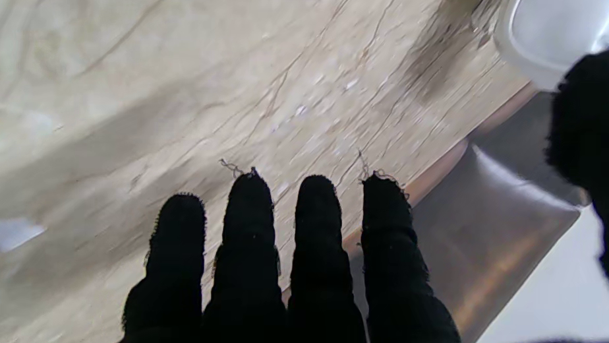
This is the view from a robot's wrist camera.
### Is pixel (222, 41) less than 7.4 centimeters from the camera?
no

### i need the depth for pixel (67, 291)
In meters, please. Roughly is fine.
0.20 meters

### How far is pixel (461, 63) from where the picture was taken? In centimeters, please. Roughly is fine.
37 centimeters

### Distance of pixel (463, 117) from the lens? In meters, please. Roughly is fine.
0.54 meters

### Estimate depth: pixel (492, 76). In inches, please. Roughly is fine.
20 inches

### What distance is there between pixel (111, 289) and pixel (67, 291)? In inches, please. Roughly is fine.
1 inch

